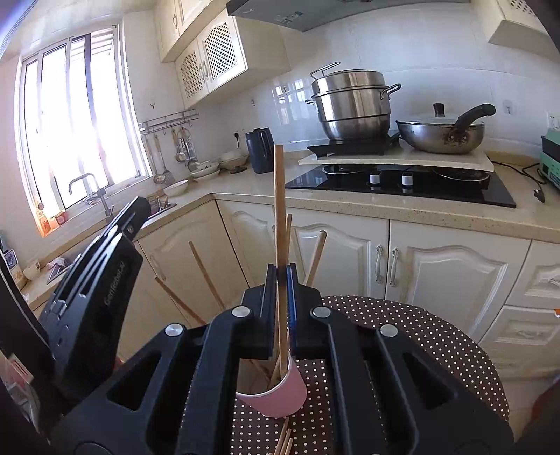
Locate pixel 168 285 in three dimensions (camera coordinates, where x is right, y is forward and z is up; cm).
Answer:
(-53.2, 88.2, -33.1)

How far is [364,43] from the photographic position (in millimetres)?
714

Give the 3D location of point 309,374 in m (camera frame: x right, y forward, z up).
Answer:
(0.042, 0.251, -0.233)

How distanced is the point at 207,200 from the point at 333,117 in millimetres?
679

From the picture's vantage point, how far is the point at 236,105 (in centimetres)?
144.1

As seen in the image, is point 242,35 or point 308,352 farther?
point 242,35

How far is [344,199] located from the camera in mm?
566

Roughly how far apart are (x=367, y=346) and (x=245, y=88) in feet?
4.877

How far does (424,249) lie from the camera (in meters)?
0.452

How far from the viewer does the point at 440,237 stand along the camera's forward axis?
407 millimetres

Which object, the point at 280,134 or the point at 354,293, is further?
the point at 280,134

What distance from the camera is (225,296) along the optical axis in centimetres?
113.9

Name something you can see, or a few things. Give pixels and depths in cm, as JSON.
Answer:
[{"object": "black hob", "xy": [403, 182], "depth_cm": 51.8}, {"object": "brown dotted tablecloth", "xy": [420, 336], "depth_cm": 24.4}, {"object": "pink cup", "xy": [280, 396], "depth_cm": 16.4}, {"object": "wok", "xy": [441, 133], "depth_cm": 42.0}, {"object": "steel steamer pot", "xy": [354, 102], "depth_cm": 59.2}]

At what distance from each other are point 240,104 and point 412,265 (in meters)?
1.465

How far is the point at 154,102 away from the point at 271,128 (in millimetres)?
874

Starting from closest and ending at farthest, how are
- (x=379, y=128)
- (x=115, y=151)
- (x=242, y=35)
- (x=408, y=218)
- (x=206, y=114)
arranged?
1. (x=408, y=218)
2. (x=379, y=128)
3. (x=242, y=35)
4. (x=115, y=151)
5. (x=206, y=114)

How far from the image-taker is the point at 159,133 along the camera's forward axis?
4.077 ft

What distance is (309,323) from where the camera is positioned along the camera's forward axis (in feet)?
0.231
